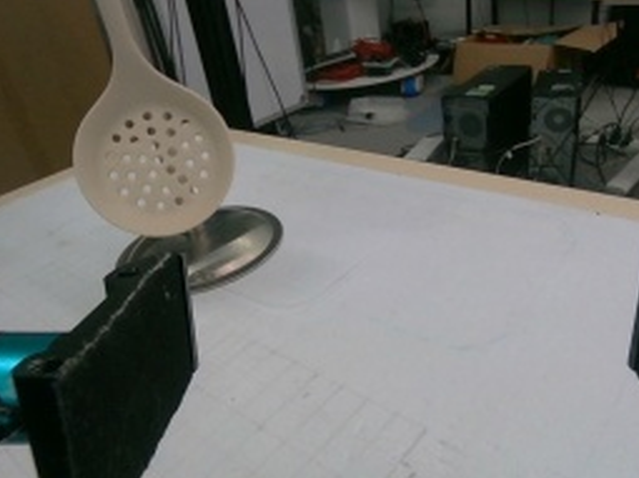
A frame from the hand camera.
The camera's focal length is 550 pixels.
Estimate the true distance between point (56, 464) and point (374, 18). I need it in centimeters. 355.4cm
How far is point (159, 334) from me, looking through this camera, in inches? 3.4in
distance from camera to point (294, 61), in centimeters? 283.3cm
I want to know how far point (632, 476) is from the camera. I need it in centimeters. 23.0cm
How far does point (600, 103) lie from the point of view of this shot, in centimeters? 242.3cm
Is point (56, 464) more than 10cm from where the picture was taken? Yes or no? no
